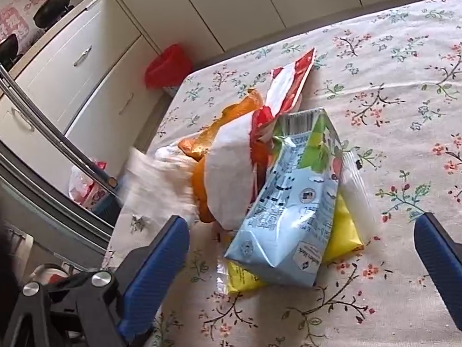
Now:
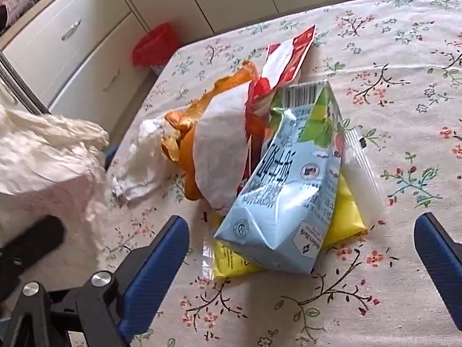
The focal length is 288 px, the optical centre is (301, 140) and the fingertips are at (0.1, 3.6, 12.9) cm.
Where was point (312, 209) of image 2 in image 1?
[309, 230]
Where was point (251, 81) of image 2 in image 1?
[254, 111]
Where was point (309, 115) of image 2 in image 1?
[307, 142]
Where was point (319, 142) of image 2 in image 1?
[315, 168]
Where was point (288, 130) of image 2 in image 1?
[288, 156]
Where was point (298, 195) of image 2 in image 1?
[296, 218]
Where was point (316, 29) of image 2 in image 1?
[315, 52]
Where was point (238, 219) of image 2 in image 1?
[244, 241]
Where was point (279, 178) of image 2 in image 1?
[281, 203]
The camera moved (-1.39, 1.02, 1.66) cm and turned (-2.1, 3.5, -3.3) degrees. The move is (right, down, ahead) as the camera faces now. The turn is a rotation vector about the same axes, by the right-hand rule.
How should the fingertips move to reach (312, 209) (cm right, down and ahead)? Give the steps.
In image 1: (309, 230)
Lens distortion: small
Corrected for the turn = (309, 230) rotated by (2.1, -3.5, 3.3) degrees = (287, 218)
Parallax in x = 287 − 312 = -25 px
Pixels from centre = 287 − 301 = -14 px
Depth = (focal length × move right − pixels from centre × move ahead) / parallax = (288 × (-1.39) − (-14) × 1.66) / (-25) = (-400.32 − (-23.24)) / (-25) = -377.08 / (-25) = 15.1 cm
Right of the camera = (x − centre x) × depth / focal length = (312 − 301) × 15.1 / 288 = 0.6 cm
Down from the camera = (y − centre y) × depth / focal length = (209 − 140) × 15.1 / 288 = 3.6 cm
From the fingertips = (right, down, depth) − fingertips = (0.6, 3.6, 15.1) − (0.1, 3.6, 12.9) = (0.5, 0.0, 2.2) cm
Would closing now pinch that exact spot? no
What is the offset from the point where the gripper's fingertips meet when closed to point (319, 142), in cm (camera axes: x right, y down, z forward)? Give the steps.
In image 1: (315, 168)
Lens distortion: small
Corrected for the turn = (315, 168) rotated by (2.1, -3.5, 3.3) degrees = (296, 158)
Parallax in x = 296 − 319 = -23 px
Pixels from centre = 296 − 301 = -5 px
Depth = (focal length × move right − pixels from centre × move ahead) / parallax = (288 × (-1.39) − (-5) × 1.66) / (-23) = (-400.32 − (-8.3)) / (-23) = -392.02 / (-23) = 17.0 cm
Right of the camera = (x − centre x) × depth / focal length = (319 − 301) × 17.0 / 288 = 1.1 cm
Down from the camera = (y − centre y) × depth / focal length = (142 − 140) × 17.0 / 288 = 0.1 cm
From the fingertips = (right, down, depth) − fingertips = (1.1, 0.1, 17.0) − (0.1, 3.6, 12.9) = (1.0, -3.5, 4.1) cm
Would closing now pinch that exact spot? no
